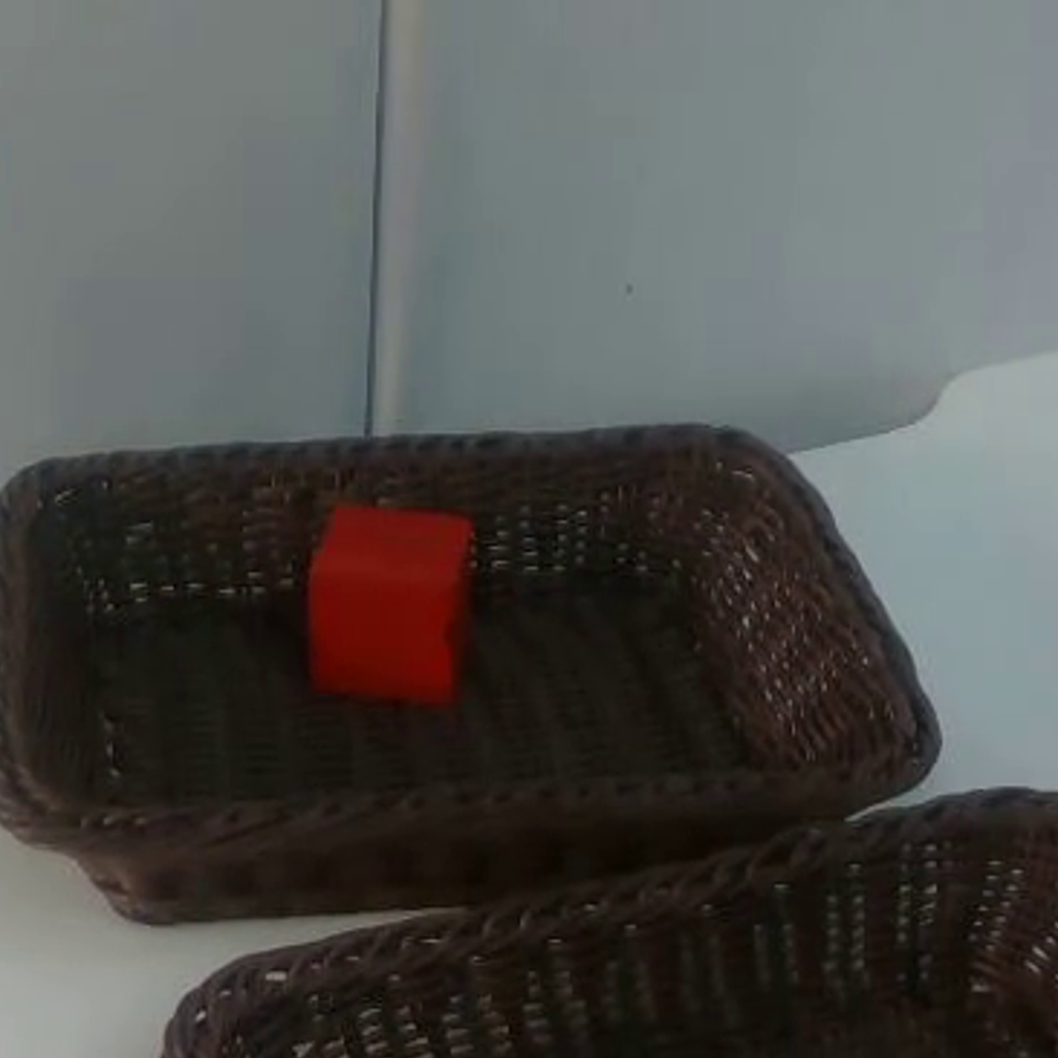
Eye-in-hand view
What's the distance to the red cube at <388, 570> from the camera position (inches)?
23.3 in
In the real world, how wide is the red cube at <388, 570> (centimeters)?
5.3 cm
